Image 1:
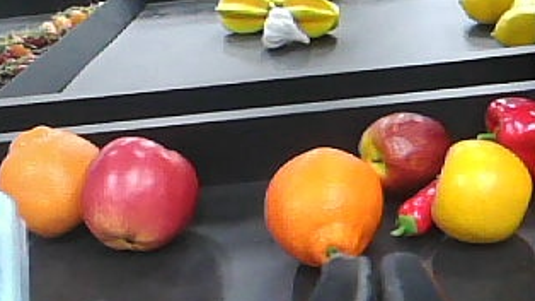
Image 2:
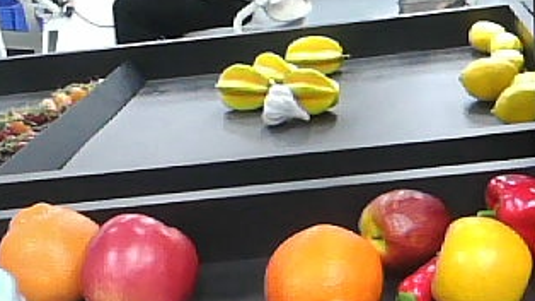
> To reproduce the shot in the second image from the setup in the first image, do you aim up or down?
up
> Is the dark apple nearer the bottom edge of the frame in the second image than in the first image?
yes
